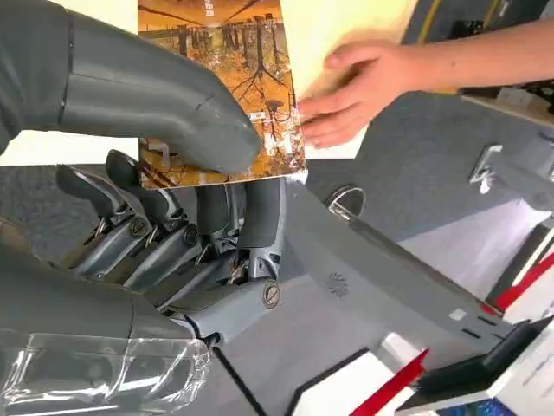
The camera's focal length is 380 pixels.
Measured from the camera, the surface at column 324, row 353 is 314 cm away.
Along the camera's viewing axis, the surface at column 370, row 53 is 44 cm out.
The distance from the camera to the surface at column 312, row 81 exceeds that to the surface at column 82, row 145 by 14 cm.
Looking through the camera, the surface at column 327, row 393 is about 336 cm away.
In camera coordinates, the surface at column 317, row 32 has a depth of 41 cm.
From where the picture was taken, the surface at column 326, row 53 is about 43 cm away.
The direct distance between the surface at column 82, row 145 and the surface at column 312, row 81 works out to 27 cm.
